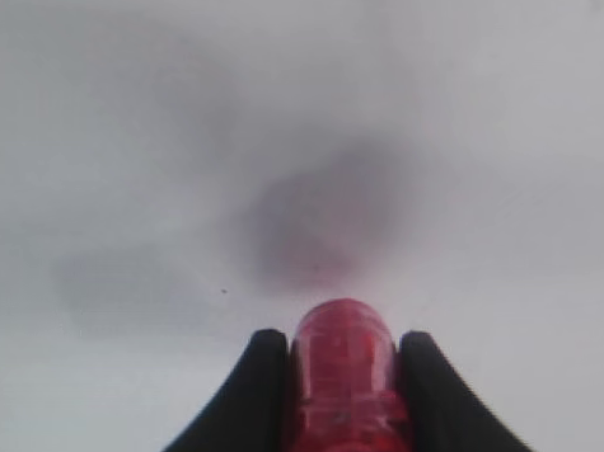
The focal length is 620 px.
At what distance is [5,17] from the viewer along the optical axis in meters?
0.091

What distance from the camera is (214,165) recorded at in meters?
0.107

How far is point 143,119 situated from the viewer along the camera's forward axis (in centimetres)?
10.1

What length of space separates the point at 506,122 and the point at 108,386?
0.097 meters

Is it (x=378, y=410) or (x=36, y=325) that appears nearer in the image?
(x=378, y=410)

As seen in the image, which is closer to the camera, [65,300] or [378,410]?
[378,410]

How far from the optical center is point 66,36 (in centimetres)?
9.3

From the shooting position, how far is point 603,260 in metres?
0.128

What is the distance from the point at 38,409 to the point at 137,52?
84 mm

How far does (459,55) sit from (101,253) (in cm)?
7.2

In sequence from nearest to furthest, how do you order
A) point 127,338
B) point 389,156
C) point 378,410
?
point 378,410 → point 389,156 → point 127,338

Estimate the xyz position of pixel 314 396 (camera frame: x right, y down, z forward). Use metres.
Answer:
(0.002, 0.025, 0.091)

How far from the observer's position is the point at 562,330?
0.455 feet

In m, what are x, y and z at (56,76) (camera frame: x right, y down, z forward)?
(-0.037, -0.023, 0.096)

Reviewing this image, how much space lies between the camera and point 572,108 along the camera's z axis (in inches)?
4.18

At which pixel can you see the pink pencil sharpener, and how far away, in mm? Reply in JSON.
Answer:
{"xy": [345, 424], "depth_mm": 86}

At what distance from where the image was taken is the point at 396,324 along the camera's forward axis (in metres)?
0.133

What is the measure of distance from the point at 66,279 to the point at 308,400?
5.5 cm
